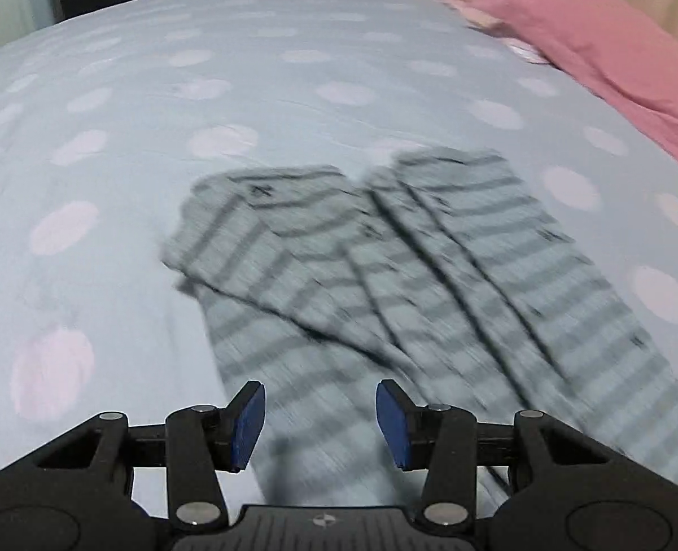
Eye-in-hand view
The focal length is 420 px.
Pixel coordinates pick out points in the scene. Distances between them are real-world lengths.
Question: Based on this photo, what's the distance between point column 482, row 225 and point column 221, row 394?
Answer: Roughly 21.1 centimeters in a straight line.

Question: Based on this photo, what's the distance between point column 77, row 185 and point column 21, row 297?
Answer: Roughly 12.6 centimeters in a straight line.

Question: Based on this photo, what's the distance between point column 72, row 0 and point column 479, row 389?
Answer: Roughly 218.5 centimeters in a straight line.

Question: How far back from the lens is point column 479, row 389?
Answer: About 20.7 centimeters from the camera.

